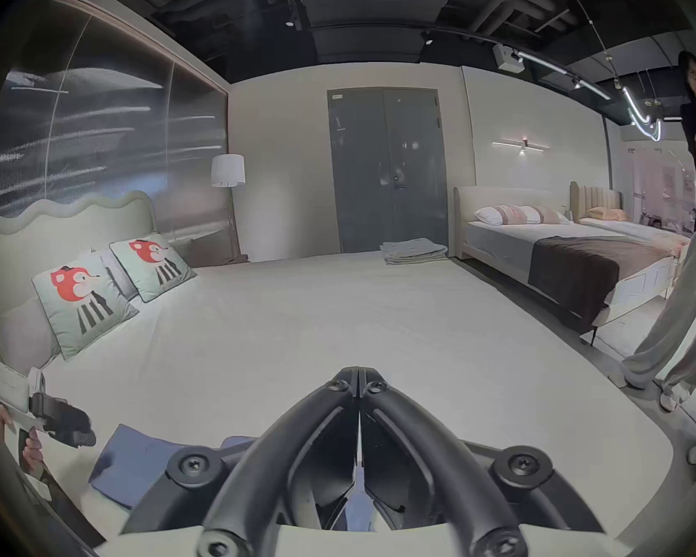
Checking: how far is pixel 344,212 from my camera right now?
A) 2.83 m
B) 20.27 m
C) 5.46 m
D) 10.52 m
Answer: A
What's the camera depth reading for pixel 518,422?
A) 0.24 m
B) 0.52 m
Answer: A
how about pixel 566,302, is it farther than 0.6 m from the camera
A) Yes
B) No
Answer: A
